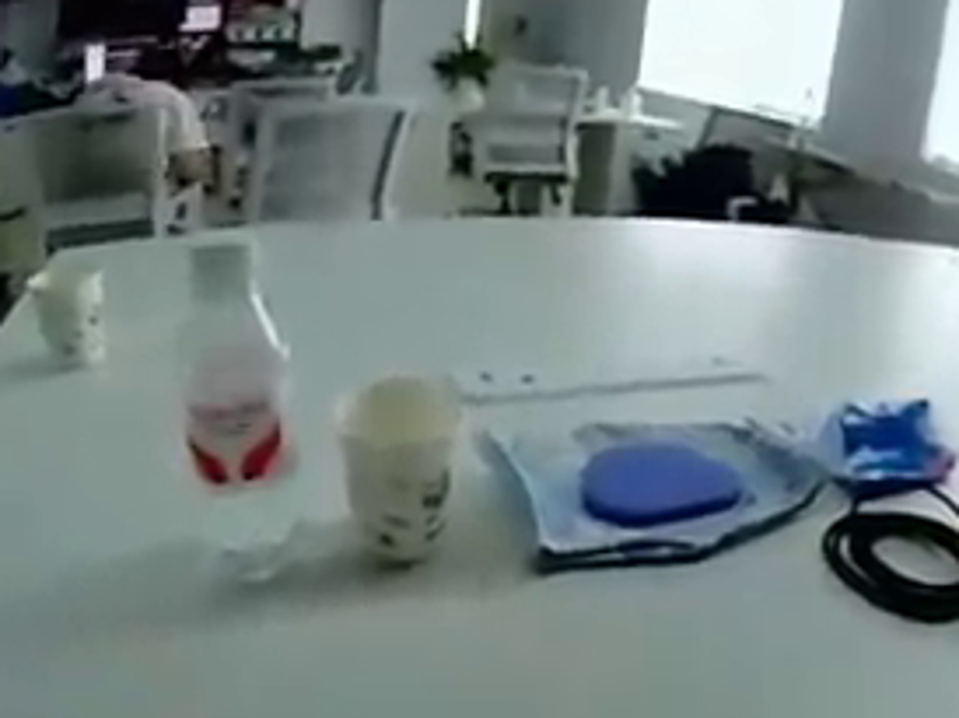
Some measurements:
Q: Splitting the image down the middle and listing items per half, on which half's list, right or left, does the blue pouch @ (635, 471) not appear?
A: left
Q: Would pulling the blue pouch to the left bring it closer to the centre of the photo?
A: yes
